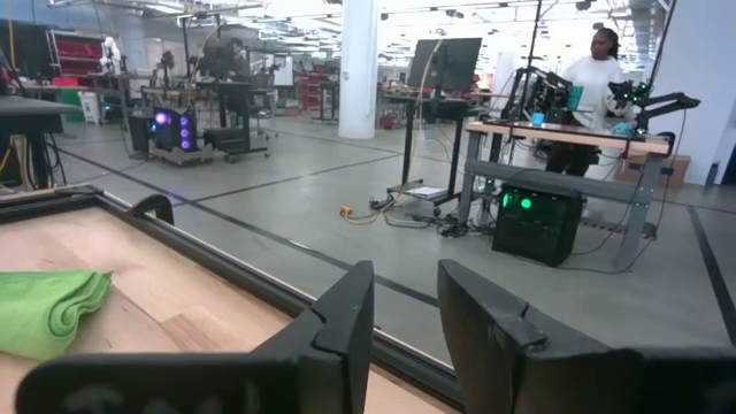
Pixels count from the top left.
am i right that the surface at <465, 222> is further from camera than the surface at <627, 284> yes
Which has the larger distance to the camera, the surface at <598, 50> or the surface at <641, 263>? the surface at <598, 50>
Would you say the surface at <269, 22> is behind the surface at <48, 178>, depth-wise, from the camera's view? yes
For this image, determine the depth of the surface at <383, 154>. ~5.28 m
How far off is the surface at <598, 50> from the surface at <48, 178>? ~3.93 m
